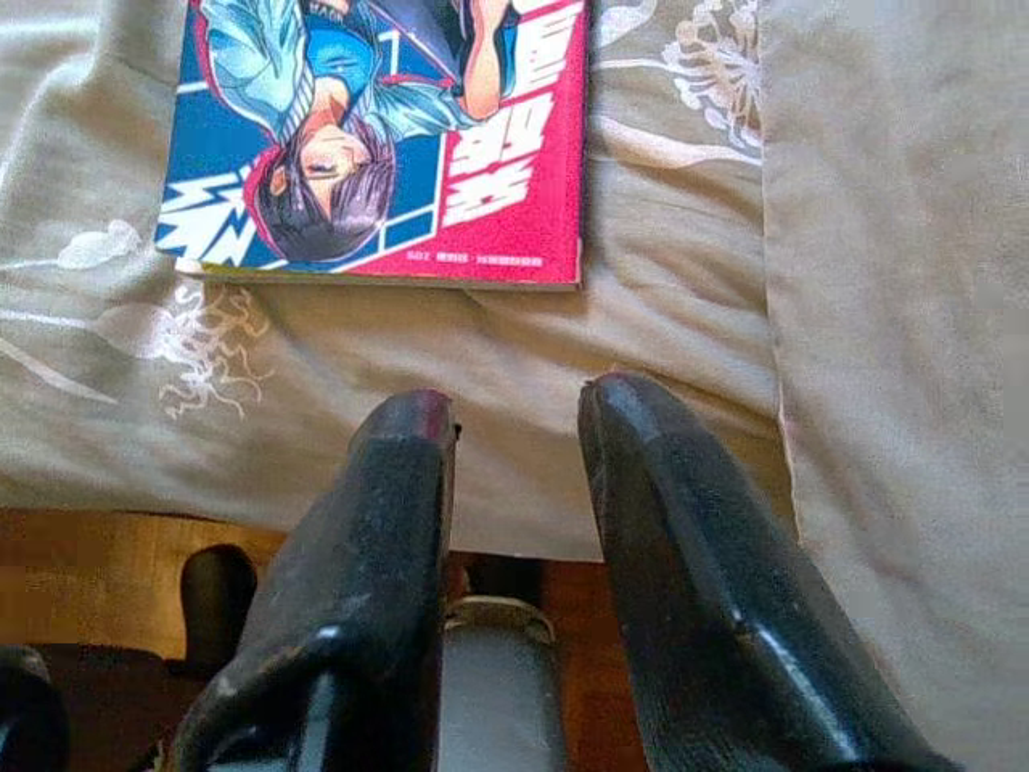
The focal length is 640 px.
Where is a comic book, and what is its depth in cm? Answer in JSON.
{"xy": [388, 135], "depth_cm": 23.4}
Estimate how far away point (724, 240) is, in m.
0.222
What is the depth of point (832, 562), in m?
0.177
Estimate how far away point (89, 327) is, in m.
0.256
